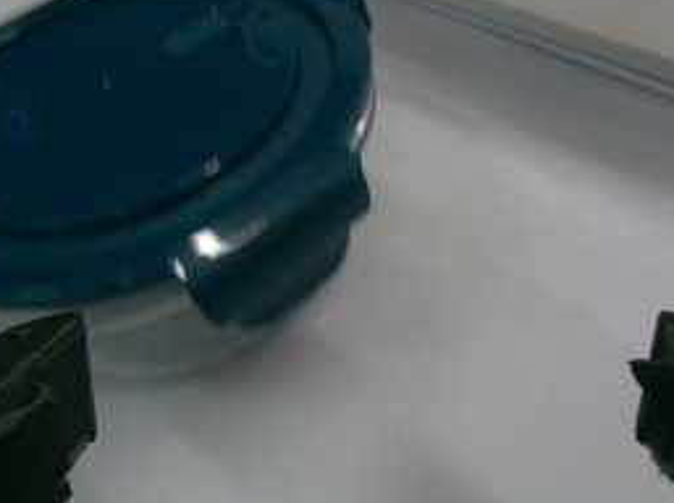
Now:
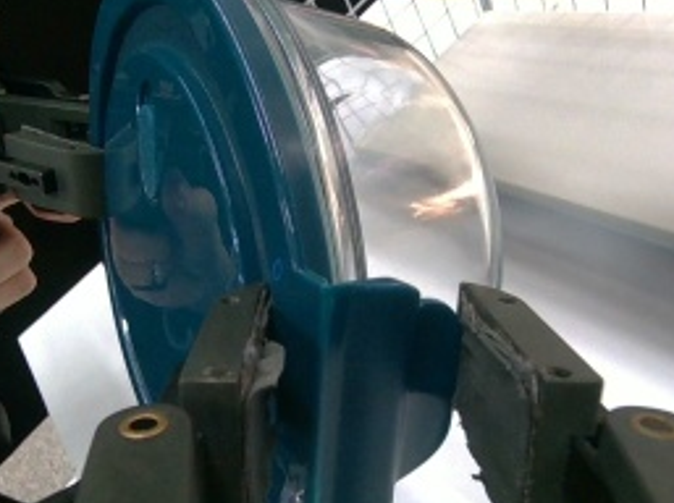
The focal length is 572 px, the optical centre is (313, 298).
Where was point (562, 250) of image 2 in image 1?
[424, 36]
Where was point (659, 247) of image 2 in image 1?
[519, 40]
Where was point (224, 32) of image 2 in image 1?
moved
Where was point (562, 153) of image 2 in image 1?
out of view
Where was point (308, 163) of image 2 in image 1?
moved
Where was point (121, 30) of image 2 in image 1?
moved
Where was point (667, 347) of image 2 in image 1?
[513, 120]
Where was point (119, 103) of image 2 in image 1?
moved
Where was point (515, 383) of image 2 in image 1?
on the gripper
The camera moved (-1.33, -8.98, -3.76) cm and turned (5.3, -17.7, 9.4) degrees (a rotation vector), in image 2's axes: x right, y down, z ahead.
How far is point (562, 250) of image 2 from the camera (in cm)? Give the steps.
In image 1: (424, 36)
Lens distortion: small
Without the rotation = (424, 36) rotated by (-5.3, 17.7, -9.4) degrees = (570, 45)
Shift in y = 45 − 250 = -205 px
Pixels from centre = 45 − 298 = -253 px
Depth = (focal length × move down − pixels from centre × move ahead) ÷ shift = (572 × (-8.98) − (-253) × (-3.76)) ÷ (-205) = (-5136.56 − 951.28) ÷ (-205) = -6087.84 ÷ (-205) = 29.7 cm
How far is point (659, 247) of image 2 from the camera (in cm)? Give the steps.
In image 1: (519, 40)
Lens distortion: small
Without the rotation = (519, 40) rotated by (-5.3, 17.7, -9.4) degrees = (685, 16)
Shift in y = 16 − 247 = -231 px
Pixels from centre = 16 − 298 = -282 px
Depth = (focal length × move down − pixels from centre × move ahead) ÷ shift = (572 × (-8.98) − (-282) × (-3.76)) ÷ (-231) = (-5136.56 − 1060.32) ÷ (-231) = -6196.88 ÷ (-231) = 26.8 cm
